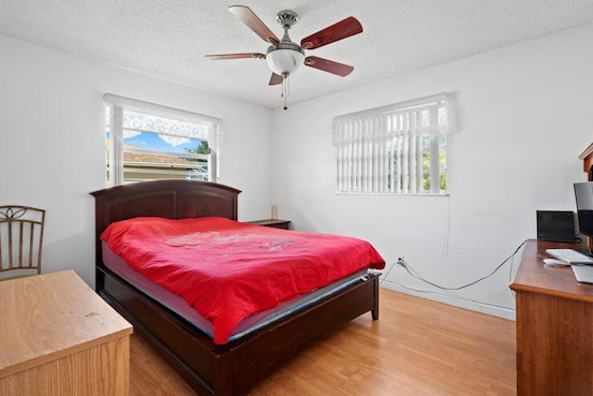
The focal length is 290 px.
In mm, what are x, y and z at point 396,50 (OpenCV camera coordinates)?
(1002, -1484, 2875)

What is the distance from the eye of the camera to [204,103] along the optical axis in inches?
159

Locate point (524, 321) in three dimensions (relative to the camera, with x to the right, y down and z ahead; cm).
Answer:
(105, 57, 138)

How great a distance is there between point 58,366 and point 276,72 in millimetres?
2165

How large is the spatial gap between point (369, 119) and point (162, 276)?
3.03 metres

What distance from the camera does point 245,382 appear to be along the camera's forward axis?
1683 mm

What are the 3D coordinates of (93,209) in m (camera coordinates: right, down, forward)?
(-2.20, 0.12, 3.12)

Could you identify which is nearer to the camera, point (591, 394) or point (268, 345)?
point (591, 394)

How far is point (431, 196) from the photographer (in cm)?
332

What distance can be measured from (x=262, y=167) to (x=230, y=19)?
2.79 metres

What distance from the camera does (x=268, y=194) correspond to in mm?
5050

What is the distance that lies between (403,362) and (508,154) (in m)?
2.18

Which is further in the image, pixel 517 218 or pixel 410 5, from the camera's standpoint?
pixel 517 218

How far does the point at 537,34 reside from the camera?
260 cm

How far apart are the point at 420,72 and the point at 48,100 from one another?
3974 mm

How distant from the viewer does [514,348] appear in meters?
2.39

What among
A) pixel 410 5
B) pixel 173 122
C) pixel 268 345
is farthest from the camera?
pixel 173 122

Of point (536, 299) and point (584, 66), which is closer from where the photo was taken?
point (536, 299)

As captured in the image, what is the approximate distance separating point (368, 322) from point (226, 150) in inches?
118

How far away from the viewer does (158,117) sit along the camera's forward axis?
3.65 meters

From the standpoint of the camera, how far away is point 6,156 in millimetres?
2594

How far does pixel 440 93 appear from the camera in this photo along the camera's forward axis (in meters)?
3.18

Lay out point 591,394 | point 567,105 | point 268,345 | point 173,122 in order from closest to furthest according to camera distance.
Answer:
point 591,394, point 268,345, point 567,105, point 173,122
